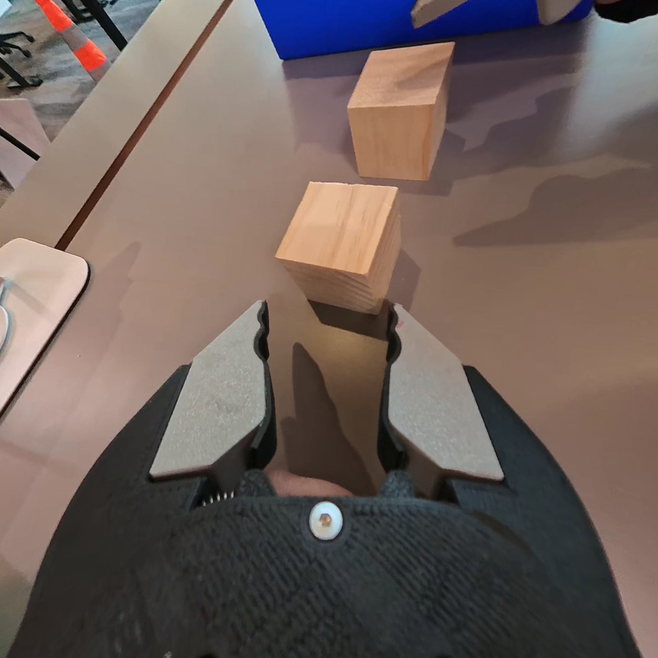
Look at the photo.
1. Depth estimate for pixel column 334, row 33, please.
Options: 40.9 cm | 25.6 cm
25.6 cm
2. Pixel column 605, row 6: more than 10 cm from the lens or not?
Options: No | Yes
Yes
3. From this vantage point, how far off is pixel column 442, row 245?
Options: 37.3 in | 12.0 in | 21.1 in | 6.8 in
6.8 in
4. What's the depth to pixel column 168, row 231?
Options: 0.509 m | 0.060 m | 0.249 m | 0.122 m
0.249 m
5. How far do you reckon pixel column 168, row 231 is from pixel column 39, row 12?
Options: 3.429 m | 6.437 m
6.437 m
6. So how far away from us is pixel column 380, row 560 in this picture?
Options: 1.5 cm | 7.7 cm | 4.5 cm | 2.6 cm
4.5 cm
